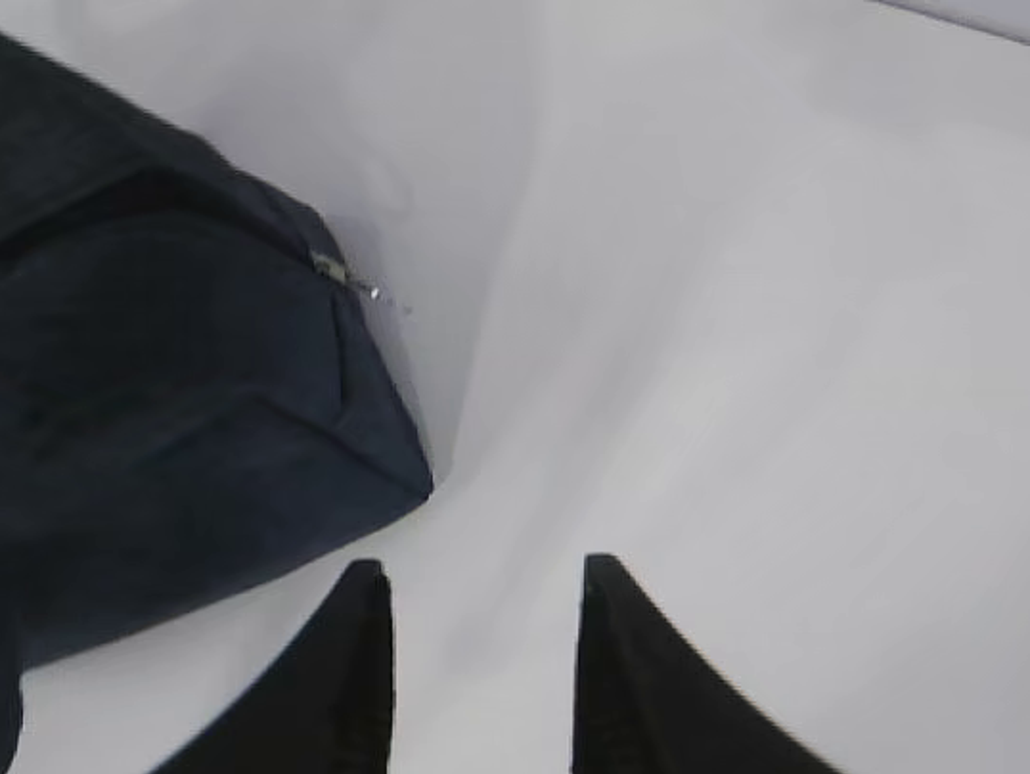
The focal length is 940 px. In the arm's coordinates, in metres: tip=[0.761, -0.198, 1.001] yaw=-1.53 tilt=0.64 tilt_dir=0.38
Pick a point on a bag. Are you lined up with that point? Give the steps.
Bag: pixel (100, 345)
Where the gripper would land if lowered straight down: (612, 596)
Gap right in the picture ≈ -0.112 m
Gap up in the picture ≈ 0.064 m
Picture right, in the arm's axes = (cos(yaw), sin(yaw)) = (cos(-1.53), sin(-1.53)) = (0.041, -0.999)
Picture up, in the arm's axes = (-sin(yaw), cos(yaw)) = (0.999, 0.041)
Move = gap right * picture right + gap up * picture up = -0.112 * (0.041, -0.999) + 0.064 * (0.999, 0.041) = (0.059, 0.115) m
Target = tip + move = (0.761, -0.198) + (0.059, 0.115) = (0.820, -0.083) m
Length of the move = sqrt(0.059^2 + 0.115^2) = 0.129 m
Lined up (within 0.02 m)? 0.129 >= 0.02, so no
